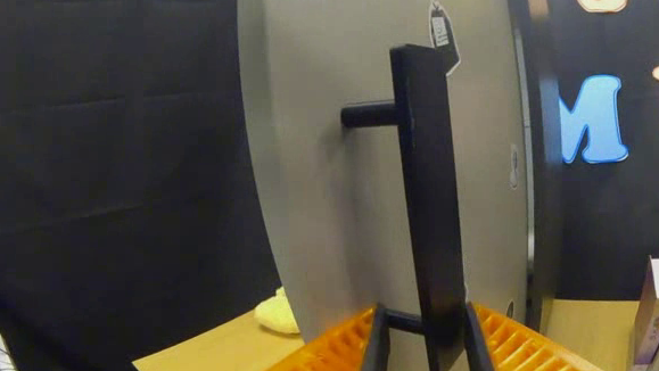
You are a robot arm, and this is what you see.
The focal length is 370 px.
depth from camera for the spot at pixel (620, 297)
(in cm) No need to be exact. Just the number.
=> 87
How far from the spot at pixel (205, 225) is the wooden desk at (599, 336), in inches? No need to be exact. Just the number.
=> 46
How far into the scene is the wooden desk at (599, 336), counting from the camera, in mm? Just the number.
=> 542
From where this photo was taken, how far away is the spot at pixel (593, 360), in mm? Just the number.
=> 481
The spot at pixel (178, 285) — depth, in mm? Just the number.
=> 1184
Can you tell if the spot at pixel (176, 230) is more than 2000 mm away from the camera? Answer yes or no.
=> no
